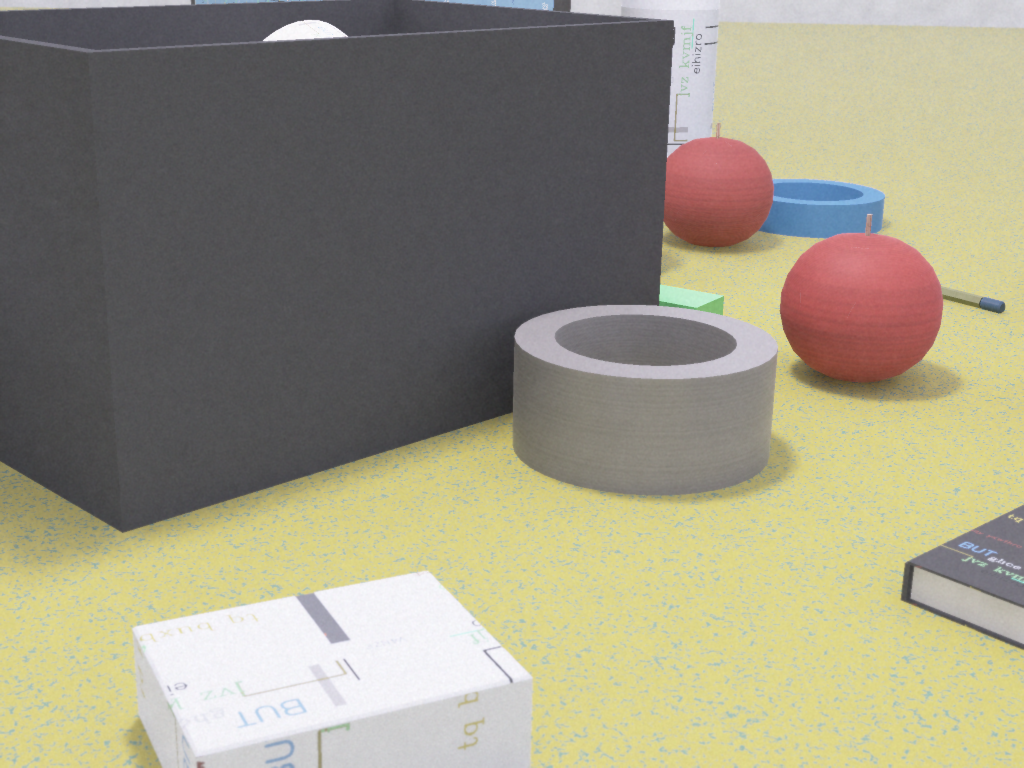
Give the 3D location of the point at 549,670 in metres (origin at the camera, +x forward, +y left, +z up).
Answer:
(0.427, -0.011, -0.086)

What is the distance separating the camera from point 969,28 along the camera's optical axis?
3.130m

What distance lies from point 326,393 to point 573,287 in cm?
14.5

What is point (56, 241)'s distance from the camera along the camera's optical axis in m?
0.506

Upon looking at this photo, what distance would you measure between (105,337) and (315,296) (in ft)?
0.292

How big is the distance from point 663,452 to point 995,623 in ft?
0.481

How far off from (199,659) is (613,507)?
213 millimetres

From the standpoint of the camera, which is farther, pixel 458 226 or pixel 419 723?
pixel 458 226

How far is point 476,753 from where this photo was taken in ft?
1.207

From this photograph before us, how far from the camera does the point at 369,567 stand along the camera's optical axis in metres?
0.492

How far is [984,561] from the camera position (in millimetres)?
472

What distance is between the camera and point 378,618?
0.397m

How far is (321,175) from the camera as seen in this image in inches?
21.30

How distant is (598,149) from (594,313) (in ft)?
0.253

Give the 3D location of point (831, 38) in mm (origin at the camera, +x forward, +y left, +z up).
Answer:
(2785, -624, 675)

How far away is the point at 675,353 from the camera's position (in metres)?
0.633

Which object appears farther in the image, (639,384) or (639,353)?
(639,353)

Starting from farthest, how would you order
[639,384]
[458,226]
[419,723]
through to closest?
[458,226], [639,384], [419,723]

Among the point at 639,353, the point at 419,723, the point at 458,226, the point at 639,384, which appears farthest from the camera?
the point at 639,353

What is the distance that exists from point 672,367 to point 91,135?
0.762ft

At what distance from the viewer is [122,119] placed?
1.565 ft

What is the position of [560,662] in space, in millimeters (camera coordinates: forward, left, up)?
(432, -15, -84)

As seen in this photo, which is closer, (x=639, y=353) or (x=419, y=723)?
(x=419, y=723)
